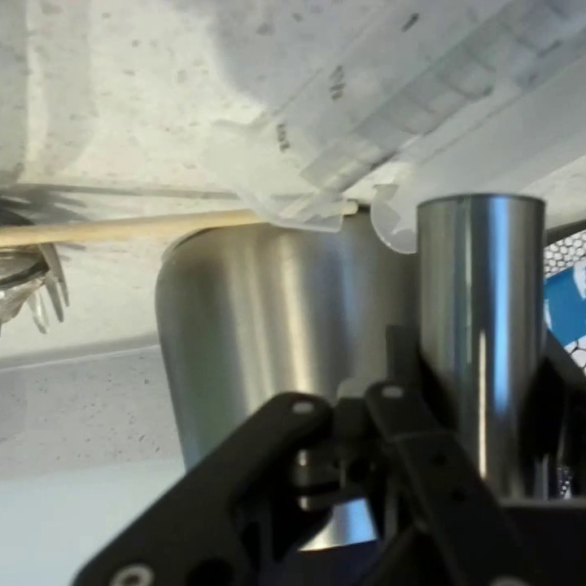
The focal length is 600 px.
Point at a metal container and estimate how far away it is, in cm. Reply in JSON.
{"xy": [481, 325], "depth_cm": 13.2}
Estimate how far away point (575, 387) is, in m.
0.128
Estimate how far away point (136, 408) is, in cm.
55.4
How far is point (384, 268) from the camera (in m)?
0.260
